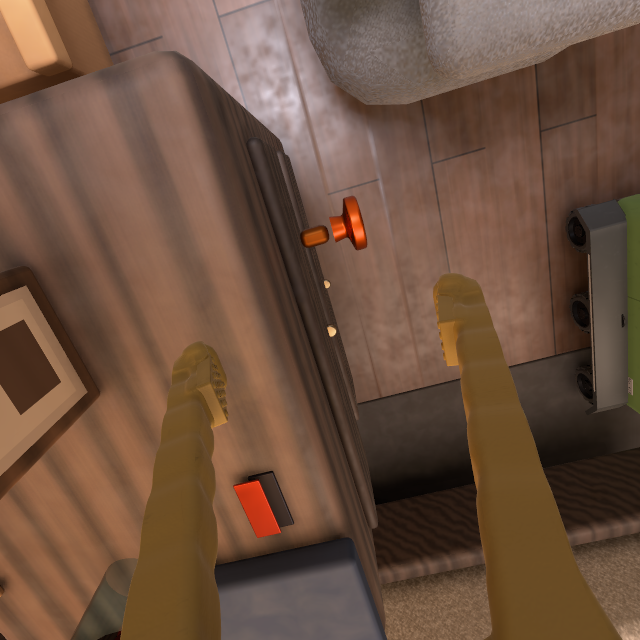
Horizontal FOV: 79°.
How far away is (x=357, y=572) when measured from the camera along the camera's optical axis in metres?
0.404

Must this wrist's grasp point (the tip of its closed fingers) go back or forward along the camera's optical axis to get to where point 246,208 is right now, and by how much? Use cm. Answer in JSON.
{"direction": "forward", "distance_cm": 15.2}

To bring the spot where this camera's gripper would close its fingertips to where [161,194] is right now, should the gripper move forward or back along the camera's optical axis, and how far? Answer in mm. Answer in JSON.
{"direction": "forward", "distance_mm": 124}

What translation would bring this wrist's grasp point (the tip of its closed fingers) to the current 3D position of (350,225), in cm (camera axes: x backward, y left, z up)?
(-26.2, -3.2, 11.2)

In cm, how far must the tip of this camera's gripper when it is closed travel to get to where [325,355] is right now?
32.6

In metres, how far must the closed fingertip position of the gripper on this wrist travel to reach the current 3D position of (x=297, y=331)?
0.248

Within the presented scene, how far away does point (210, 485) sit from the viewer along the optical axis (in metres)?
0.104

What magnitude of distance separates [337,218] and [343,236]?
0.022m

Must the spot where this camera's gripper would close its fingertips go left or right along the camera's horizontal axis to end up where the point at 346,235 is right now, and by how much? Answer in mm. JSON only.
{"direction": "right", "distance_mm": 29}

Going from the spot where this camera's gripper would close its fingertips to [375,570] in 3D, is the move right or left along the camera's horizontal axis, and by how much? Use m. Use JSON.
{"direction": "right", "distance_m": 0.076}

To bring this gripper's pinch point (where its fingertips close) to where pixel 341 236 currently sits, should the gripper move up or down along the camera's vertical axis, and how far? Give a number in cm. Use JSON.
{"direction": "up", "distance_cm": 10.5}

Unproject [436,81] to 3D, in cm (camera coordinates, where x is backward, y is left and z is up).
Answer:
(-74.5, -22.5, 46.0)

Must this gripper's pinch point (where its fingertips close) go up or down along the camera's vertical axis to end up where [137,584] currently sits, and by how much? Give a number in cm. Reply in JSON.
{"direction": "down", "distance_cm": 4.2}

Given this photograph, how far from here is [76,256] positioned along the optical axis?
314 mm

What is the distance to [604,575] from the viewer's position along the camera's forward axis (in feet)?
3.013

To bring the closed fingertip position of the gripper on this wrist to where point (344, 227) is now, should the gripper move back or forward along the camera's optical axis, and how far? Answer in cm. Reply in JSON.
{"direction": "forward", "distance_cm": 27.8}

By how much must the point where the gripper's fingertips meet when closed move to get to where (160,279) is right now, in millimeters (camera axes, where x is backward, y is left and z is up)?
(-148, 135, 40)

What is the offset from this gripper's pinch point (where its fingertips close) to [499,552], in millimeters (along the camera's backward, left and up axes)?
(116, -24, -29)

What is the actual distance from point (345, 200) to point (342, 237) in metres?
0.042

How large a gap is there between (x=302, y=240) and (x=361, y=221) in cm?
7.2
